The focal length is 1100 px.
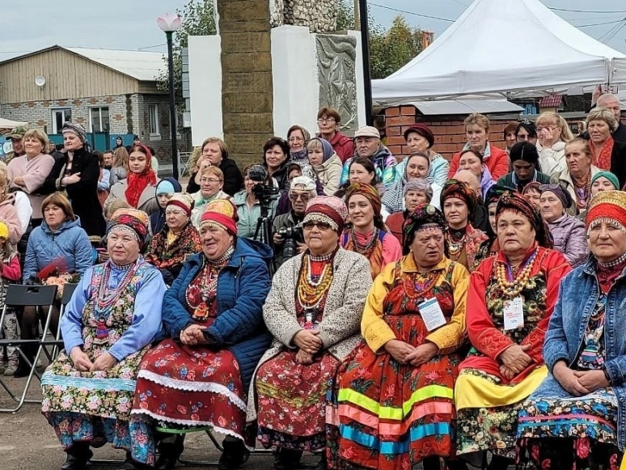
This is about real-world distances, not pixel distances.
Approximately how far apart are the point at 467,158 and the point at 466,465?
306 centimetres

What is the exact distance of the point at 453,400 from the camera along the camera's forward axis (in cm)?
592

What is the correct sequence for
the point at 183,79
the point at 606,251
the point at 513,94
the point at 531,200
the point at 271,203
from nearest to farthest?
the point at 606,251, the point at 531,200, the point at 271,203, the point at 183,79, the point at 513,94

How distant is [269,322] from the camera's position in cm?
671

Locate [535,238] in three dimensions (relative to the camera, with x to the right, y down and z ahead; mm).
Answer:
(1249, 18, 6198)

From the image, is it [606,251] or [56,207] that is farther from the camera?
[56,207]

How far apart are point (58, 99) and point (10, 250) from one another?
42.0 meters

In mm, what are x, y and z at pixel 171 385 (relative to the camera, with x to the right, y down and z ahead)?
(-849, 900, 6590)

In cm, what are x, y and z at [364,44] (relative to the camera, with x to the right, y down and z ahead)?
(52, -192, 1110)

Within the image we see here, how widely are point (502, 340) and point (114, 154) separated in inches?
422

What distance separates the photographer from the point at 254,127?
43.9ft

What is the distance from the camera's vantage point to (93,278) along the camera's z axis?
281 inches

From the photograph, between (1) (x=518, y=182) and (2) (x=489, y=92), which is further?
(2) (x=489, y=92)

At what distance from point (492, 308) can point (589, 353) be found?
630 millimetres

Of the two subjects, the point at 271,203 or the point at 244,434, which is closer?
the point at 244,434

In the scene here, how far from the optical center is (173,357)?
22.0ft

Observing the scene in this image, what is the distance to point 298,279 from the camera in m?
6.83

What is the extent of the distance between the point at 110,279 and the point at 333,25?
7.90m

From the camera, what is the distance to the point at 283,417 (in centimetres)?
637

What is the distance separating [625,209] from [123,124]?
43.6 metres

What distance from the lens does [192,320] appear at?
687 centimetres

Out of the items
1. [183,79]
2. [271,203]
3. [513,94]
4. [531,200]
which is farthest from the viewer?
[513,94]

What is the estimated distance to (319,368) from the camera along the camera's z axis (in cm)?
643
